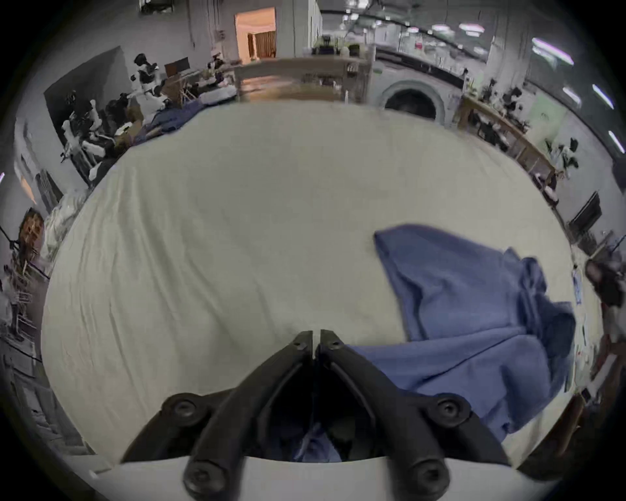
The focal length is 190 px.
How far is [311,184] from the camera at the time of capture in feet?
0.903

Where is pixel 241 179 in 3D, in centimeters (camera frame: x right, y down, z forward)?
(-12.1, -12.0, 28.1)

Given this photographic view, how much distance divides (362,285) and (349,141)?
0.331 meters

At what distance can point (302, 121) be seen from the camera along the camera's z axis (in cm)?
42.4

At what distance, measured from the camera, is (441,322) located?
16.1cm

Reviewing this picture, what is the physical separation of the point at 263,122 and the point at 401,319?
54.3cm

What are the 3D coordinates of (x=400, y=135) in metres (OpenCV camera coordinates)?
(0.241, -0.319, 0.413)

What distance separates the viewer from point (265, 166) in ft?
0.981

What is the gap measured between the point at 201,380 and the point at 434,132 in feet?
2.755

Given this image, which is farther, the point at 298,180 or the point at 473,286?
the point at 298,180

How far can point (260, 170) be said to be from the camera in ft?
0.962

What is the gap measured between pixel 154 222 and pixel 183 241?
0.299 ft

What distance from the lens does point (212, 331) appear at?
165mm

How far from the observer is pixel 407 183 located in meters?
0.293

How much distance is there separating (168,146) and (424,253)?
660mm

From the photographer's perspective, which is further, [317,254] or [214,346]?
[317,254]

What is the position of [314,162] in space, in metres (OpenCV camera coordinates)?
(0.002, -0.158, 0.309)

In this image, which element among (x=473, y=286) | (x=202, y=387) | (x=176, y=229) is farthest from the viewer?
(x=176, y=229)

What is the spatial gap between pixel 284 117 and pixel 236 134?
15.7cm

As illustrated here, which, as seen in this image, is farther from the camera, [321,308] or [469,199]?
[469,199]

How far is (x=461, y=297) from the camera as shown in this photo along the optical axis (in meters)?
0.172

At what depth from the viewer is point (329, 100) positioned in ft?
3.230

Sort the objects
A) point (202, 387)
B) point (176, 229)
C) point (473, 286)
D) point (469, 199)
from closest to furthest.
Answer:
point (202, 387), point (473, 286), point (176, 229), point (469, 199)
